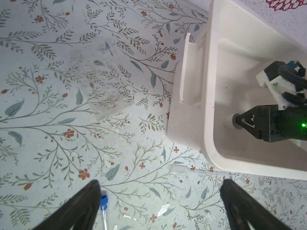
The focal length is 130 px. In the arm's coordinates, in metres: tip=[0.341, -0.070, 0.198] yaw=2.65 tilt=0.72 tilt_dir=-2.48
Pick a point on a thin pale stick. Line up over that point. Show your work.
Thin pale stick: pixel (199, 172)
Spot straight below the gripper: (130, 155)
Gap right in the picture ≈ 0.173 m
Gap up in the picture ≈ -0.046 m
Picture right, in the arm's axes = (cos(yaw), sin(yaw)) = (cos(2.65), sin(2.65)) = (-0.882, 0.472)
Picture up, in the arm's axes = (-sin(yaw), cos(yaw)) = (-0.472, -0.882)
Move = gap right × picture right + gap up × picture up = 0.173 × (-0.882, 0.472) + (-0.046) × (-0.472, -0.882) = (-0.131, 0.122) m
Goal = tip + move = (0.341, -0.070) + (-0.131, 0.122) = (0.210, 0.052) m
Length of the move = √((-0.131)² + 0.122²) = 0.179 m
Already lined up (within 0.02 m)? 0.179 ≥ 0.02, so no
